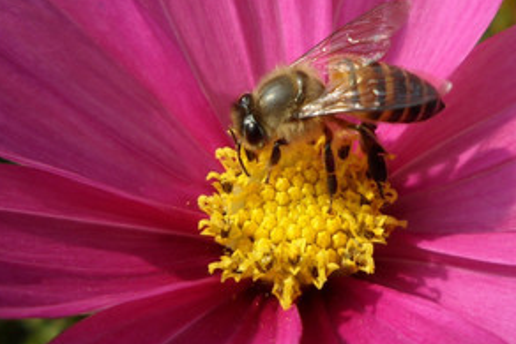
Quick one: depth of the surface at <317, 187>? -> Approximately 7.9 cm
Quick one: depth of the yellow disc floret? -> Approximately 7.7 cm
Quick one: depth of the honey bee? -> Approximately 7.8 cm
